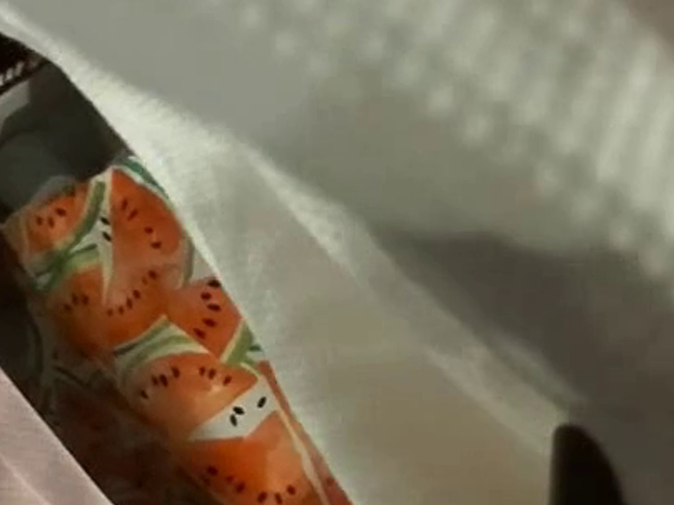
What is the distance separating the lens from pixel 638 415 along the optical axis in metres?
0.098

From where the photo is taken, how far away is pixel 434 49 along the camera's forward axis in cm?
8.9

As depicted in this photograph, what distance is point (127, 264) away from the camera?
701 millimetres

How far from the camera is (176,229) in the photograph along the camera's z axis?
695 mm

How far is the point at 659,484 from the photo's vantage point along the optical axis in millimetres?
102

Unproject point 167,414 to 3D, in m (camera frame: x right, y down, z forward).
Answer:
(-0.096, 0.093, 0.698)

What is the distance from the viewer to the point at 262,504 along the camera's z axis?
0.692 m

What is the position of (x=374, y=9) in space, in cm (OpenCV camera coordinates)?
(0.3, -1.7, 9.0)

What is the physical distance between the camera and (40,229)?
0.721m

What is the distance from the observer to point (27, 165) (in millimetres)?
783

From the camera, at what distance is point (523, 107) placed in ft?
0.291
